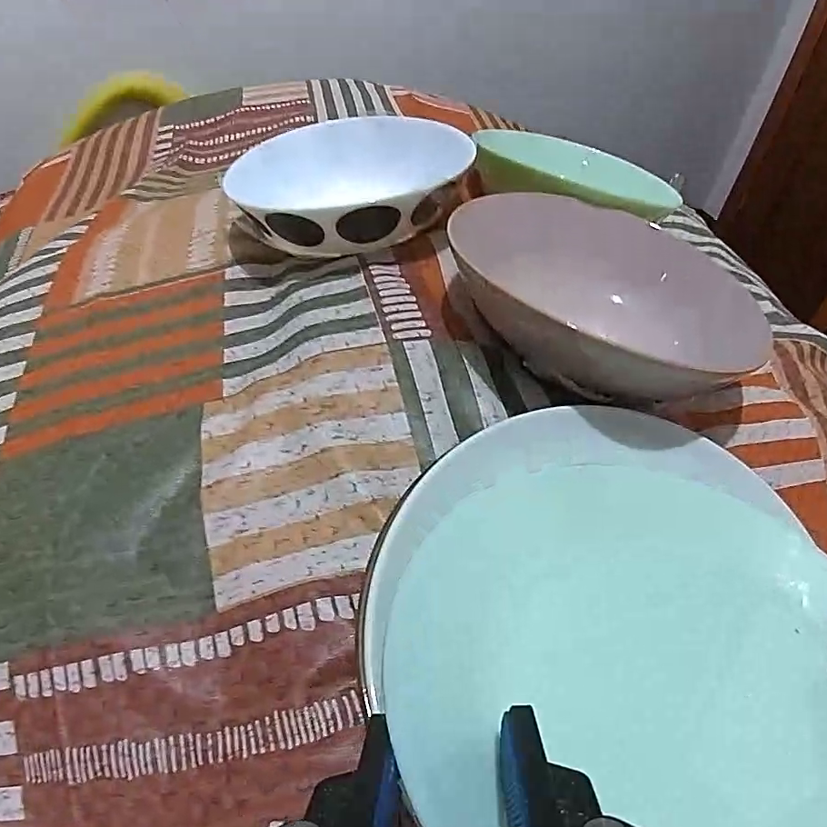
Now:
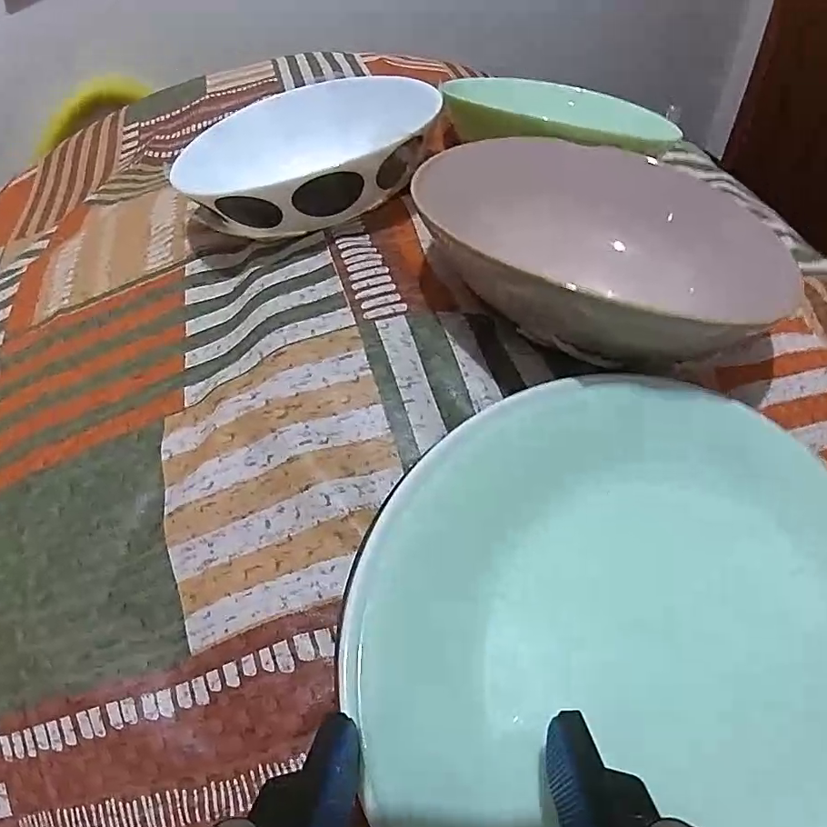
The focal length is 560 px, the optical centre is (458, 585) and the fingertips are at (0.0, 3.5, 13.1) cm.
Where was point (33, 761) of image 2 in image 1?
[47, 700]
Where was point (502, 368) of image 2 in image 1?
[508, 394]
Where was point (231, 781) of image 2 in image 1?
[245, 725]
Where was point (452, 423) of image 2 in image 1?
[464, 434]
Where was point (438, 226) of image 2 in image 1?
[469, 264]
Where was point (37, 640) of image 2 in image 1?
[64, 588]
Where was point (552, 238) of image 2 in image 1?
[562, 285]
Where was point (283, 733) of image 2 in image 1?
[299, 684]
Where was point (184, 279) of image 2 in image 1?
[224, 282]
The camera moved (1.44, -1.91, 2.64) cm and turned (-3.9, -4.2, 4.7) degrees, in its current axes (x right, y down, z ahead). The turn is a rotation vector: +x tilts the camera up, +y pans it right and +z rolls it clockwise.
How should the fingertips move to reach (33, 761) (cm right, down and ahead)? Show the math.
Match in image 1: (47, 700)
Lens distortion: too large to triangulate
Depth by eye ≈ 14.4 cm
Right of the camera ≈ -14.6 cm
Down from the camera ≈ 6.1 cm
From the fingertips = (right, down, depth) - fingertips = (-14.6, 6.1, 14.4) - (0.0, 3.5, 13.1) = (-14.6, 2.6, 1.3) cm
Between the fingers? no
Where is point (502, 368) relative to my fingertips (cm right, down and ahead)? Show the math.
Match in image 1: (508, 394)
Lens distortion: small
With the camera's turn undone = (508, 394) rotated by (3.9, 4.2, -4.7) degrees = (534, 343)
Parallax in x = 534 - 502 = 32 px
Pixels from centre = 534 - 458 = 76 px
Depth = (focal length * move right - pixels from centre * move ahead) / parallax = (560 * 1.44 - 76 * 2.64) / 32 = (806.4 - 200.64) / 32 = 605.76 / 32 = 18.9 cm
Right of the camera ≈ 1.6 cm
Down from the camera ≈ -7.7 cm
From the fingertips = (right, down, depth) - fingertips = (1.6, -7.7, 18.9) - (0.0, 3.5, 13.1) = (1.6, -11.2, 5.8) cm
Between the fingers? no
